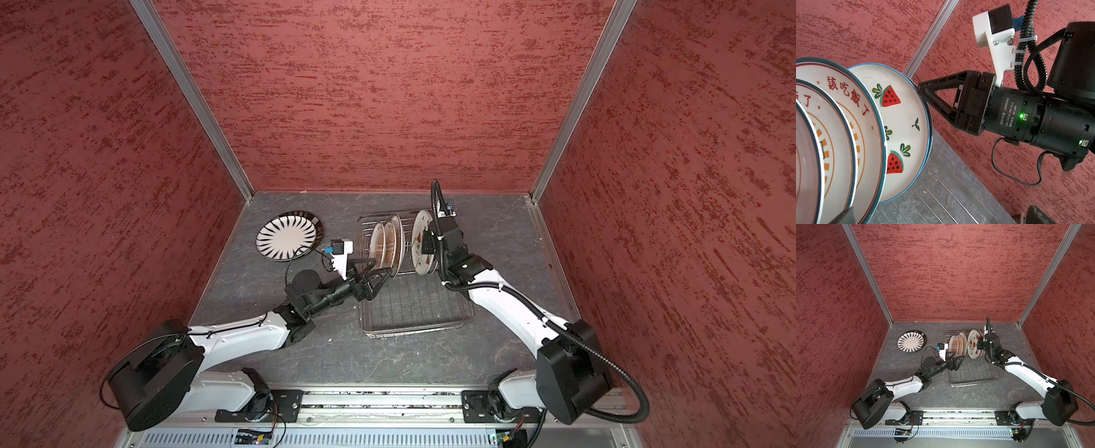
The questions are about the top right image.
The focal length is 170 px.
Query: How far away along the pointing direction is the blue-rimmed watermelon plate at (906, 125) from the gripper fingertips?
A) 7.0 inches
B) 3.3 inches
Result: A
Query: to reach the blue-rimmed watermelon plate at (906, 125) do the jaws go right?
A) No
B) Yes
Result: A
